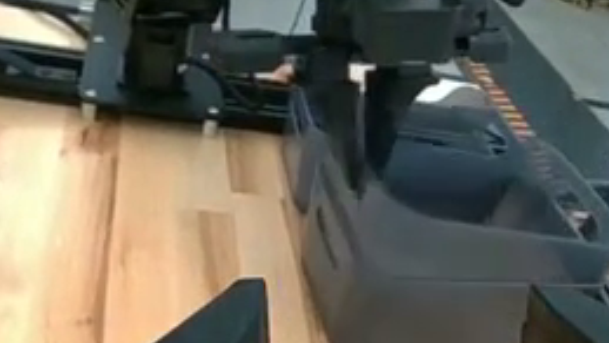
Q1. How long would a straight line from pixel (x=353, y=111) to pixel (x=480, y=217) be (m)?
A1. 0.243 metres

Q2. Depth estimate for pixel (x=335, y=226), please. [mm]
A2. 508 millimetres

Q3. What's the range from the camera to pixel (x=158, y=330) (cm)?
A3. 49.5 centimetres

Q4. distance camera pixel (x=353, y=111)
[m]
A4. 0.472 metres

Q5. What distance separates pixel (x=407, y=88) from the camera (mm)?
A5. 466 millimetres

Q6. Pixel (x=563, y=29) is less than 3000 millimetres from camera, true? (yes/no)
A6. no

